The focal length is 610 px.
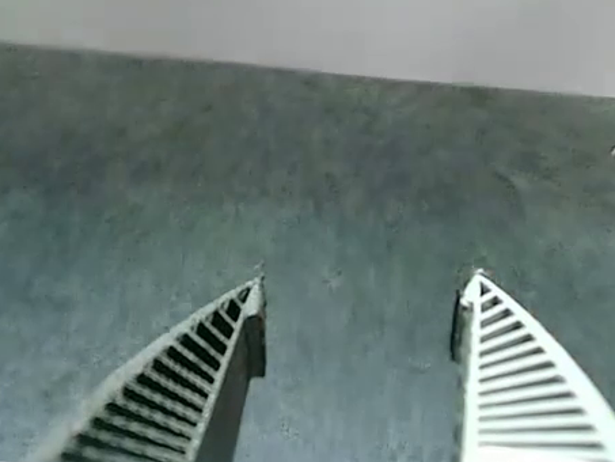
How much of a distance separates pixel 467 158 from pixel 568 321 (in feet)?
0.397

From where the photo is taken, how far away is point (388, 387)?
0.347 metres

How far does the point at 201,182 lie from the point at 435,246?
0.163m

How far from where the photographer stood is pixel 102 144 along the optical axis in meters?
0.444

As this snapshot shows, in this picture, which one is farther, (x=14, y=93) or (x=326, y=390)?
(x=14, y=93)

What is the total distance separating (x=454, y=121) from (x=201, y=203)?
0.183 m

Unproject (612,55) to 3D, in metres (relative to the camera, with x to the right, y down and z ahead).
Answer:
(0.195, -0.112, 0.391)

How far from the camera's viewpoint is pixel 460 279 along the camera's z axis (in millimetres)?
372

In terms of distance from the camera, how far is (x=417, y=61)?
1.409 feet

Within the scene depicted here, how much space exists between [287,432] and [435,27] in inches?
10.57

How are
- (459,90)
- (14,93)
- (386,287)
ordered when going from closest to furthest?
1. (386,287)
2. (459,90)
3. (14,93)

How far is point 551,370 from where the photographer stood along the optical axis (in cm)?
9.9

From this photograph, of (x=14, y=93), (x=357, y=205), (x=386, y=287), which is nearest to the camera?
(x=386, y=287)

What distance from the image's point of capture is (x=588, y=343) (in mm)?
349

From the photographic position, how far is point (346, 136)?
1.400ft

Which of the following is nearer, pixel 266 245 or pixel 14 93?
pixel 266 245

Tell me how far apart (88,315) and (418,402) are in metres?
0.205

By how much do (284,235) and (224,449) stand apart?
29.3 centimetres

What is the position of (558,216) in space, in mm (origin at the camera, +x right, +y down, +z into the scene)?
(156, -9, 385)

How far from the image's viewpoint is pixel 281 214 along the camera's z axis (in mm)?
404

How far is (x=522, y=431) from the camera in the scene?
8.9 cm

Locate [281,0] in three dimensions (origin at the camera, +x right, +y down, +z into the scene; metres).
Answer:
(-0.017, -0.154, 0.405)

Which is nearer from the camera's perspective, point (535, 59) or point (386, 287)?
point (386, 287)
